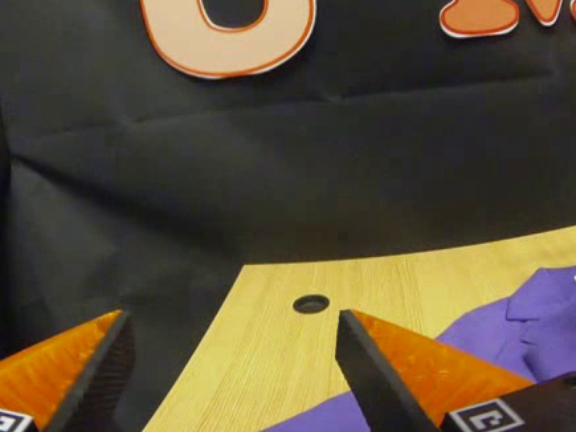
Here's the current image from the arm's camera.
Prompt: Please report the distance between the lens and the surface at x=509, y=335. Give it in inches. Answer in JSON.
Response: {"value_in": 19.1}

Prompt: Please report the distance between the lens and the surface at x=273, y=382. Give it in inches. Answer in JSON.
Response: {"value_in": 19.7}

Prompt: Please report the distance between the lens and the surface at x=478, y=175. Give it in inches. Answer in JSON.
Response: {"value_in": 26.6}

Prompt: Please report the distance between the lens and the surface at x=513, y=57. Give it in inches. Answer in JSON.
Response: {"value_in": 21.7}

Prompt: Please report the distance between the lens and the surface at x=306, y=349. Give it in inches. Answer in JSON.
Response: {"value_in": 22.2}

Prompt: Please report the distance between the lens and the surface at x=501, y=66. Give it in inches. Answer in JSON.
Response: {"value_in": 22.1}

